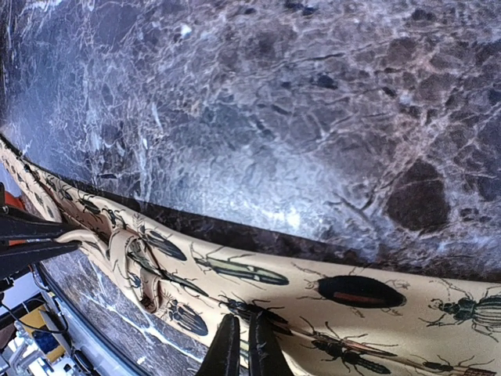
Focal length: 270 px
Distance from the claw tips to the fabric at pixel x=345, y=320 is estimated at 0.04 m.
